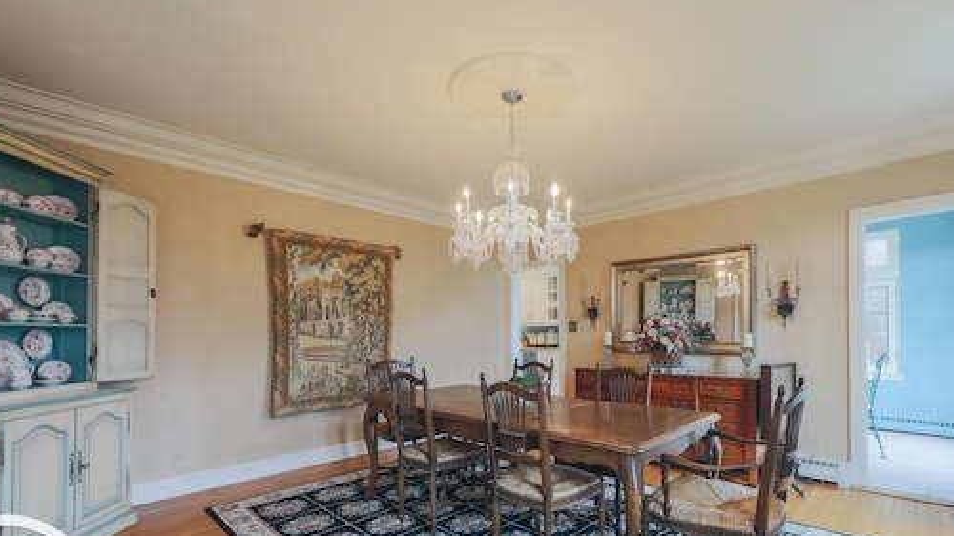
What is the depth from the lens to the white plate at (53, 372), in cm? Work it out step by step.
Opposite edges: (36, 368), (72, 373)
Actual span across the view ≈ 22.0 cm
Apparent span = √((72 − 36)² + (373 − 368)²) = 36 px
Focal length ≈ 450 px
Depth = focal length × actual span / apparent span = 450 × 22.0 / 36 = 275.0 cm
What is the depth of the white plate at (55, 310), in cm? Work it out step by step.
Opposite edges: (43, 305), (77, 319)
Actual span across the view ≈ 22.4 cm
Apparent span = √((77 − 43)² + (319 − 305)²) = 37 px
Depth = focal length × actual span / apparent span = 450 × 22.4 / 37 = 272.4 cm
